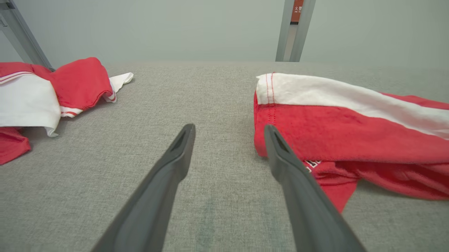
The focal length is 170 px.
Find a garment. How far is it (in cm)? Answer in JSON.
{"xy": [373, 134], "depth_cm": 13.6}
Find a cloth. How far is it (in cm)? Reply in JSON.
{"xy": [44, 95], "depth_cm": 21.1}
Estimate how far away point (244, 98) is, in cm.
25.3
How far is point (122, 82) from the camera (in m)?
0.295
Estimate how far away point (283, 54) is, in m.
0.661
